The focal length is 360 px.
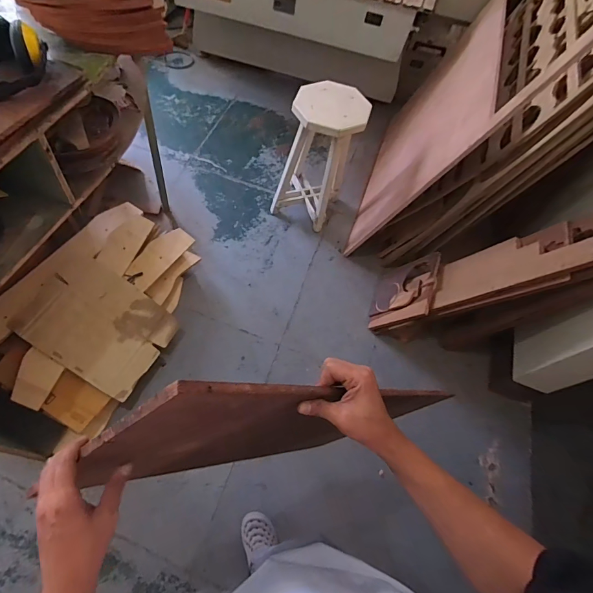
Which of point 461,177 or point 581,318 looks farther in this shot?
point 461,177

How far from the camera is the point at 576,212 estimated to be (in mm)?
1266

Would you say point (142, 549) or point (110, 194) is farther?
point (110, 194)

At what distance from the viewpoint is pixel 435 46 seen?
2401mm

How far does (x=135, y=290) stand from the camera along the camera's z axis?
58.02 inches

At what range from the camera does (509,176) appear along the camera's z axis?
1500 mm

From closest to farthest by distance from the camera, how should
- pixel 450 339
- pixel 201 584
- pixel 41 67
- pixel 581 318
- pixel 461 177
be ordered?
pixel 41 67 < pixel 201 584 < pixel 581 318 < pixel 461 177 < pixel 450 339

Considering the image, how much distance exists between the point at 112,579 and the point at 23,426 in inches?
24.44

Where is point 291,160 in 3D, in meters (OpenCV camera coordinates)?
(-0.043, -0.650, 1.733)

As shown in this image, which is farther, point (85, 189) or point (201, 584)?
point (201, 584)

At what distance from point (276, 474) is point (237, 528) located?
0.745 feet

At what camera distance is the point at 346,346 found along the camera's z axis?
5.649ft

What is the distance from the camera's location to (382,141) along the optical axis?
246.8 centimetres

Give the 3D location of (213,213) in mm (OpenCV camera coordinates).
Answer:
(-486, -469, 1974)

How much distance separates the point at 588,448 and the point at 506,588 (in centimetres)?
155.8

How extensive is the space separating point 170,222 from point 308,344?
94.4cm

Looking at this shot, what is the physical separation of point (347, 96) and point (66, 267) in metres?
1.37

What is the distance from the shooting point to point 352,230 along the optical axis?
1.99 meters

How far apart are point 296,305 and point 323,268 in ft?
0.83

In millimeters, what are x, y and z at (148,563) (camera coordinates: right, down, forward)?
(-524, 925, 1202)

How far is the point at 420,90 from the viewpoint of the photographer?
2294mm

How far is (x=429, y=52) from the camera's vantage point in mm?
2432

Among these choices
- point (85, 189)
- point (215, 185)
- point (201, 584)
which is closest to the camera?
point (85, 189)
